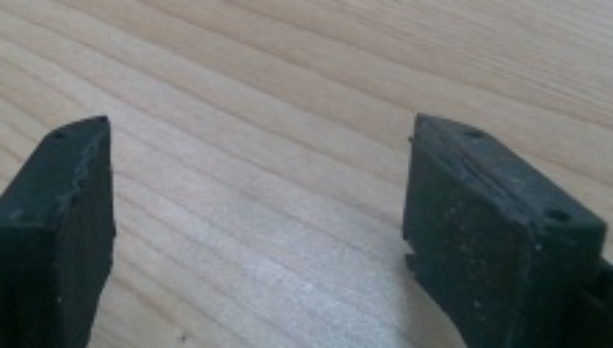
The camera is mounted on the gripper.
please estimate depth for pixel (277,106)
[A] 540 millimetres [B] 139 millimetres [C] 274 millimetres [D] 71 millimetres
B
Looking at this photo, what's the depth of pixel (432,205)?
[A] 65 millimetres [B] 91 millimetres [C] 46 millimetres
B
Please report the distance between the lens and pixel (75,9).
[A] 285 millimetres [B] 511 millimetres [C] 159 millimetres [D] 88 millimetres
C
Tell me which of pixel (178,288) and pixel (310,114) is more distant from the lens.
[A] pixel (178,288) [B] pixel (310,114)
B
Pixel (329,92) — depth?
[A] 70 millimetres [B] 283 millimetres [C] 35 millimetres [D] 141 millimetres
D
